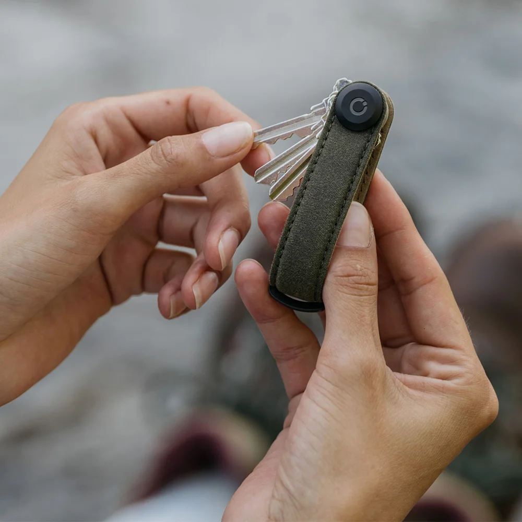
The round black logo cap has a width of 0.7 inches.
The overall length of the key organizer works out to 3.6 inches.
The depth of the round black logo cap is 11.3 inches.
